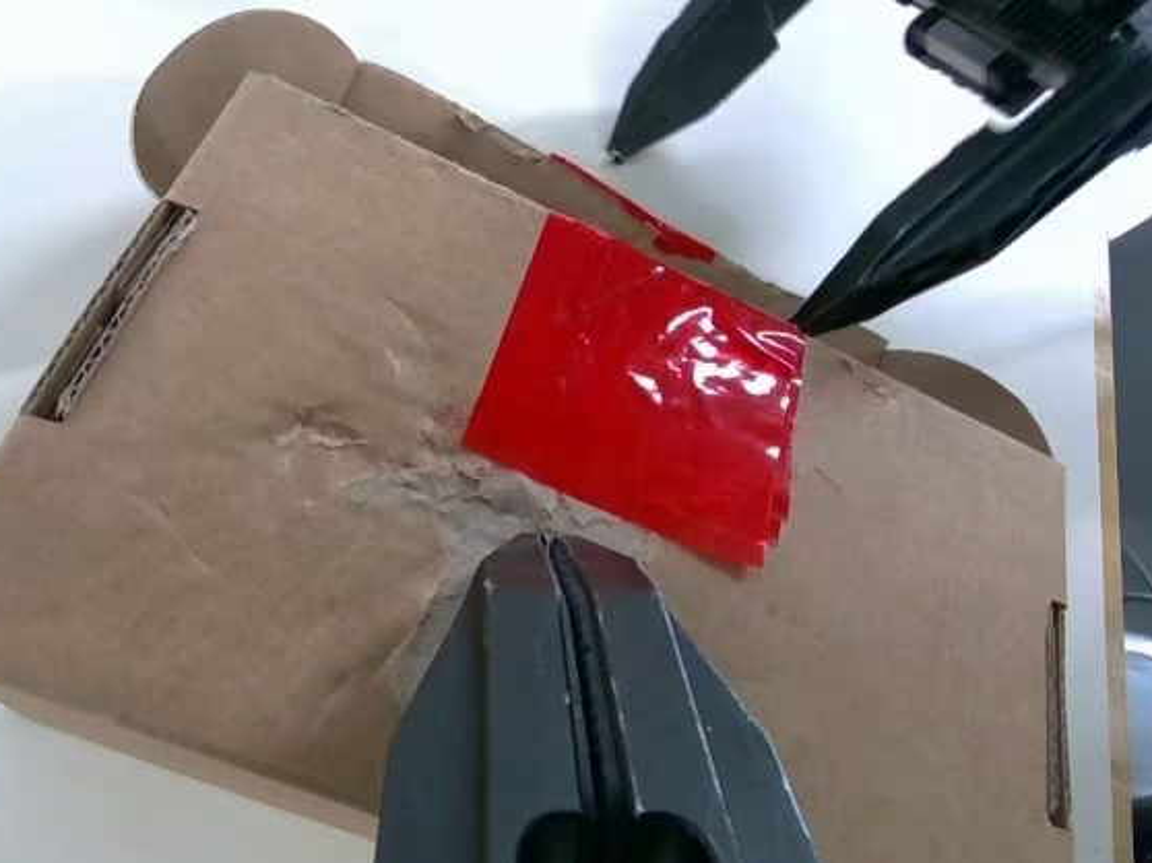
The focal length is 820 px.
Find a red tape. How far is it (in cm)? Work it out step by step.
Position in the image: (641, 382)
Edge pixels: (505, 327), (792, 460)
Size in pixels = √((792 − 505)² + (460 − 327)²) = 316 px
Real size ≈ 4.8 cm
Depth = focal length × real size / size in pixels = 820 × 4.8 / 316 = 12.5 cm
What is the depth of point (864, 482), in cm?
12.6
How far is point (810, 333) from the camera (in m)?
0.15
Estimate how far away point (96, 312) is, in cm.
10.3
